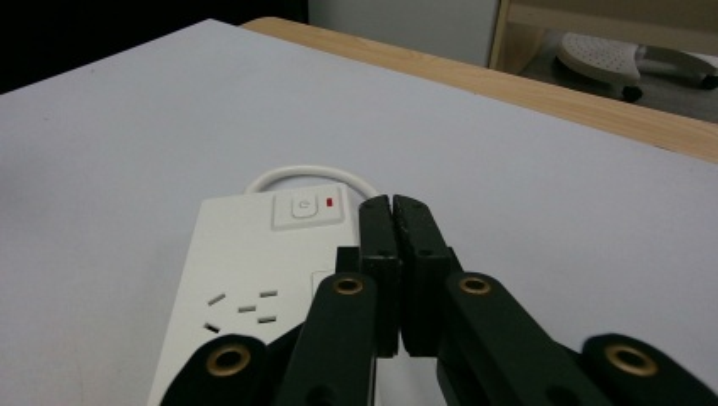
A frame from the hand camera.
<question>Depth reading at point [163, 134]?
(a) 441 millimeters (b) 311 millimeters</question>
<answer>b</answer>
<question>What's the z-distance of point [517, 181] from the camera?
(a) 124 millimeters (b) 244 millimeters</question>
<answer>b</answer>
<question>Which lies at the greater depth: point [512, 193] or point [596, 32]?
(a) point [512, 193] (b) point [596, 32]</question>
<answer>b</answer>
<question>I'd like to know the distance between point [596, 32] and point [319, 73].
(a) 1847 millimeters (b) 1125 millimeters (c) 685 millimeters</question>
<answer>b</answer>
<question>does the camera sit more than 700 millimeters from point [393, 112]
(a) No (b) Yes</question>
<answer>a</answer>
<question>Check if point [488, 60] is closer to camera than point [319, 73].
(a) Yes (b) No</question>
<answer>b</answer>
